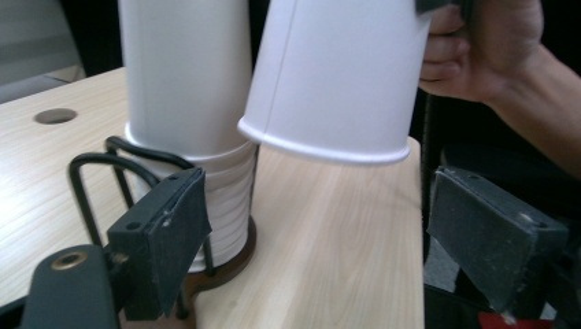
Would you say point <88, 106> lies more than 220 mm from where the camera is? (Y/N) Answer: Y.
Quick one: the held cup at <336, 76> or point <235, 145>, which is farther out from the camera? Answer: Point <235, 145>.
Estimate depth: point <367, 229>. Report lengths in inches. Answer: Approximately 12.9 in.
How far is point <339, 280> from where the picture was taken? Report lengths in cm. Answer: Approximately 27.0 cm.
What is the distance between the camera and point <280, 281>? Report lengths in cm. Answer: Approximately 26.0 cm.
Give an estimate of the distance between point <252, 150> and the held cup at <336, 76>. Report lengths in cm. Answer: Approximately 11.0 cm.
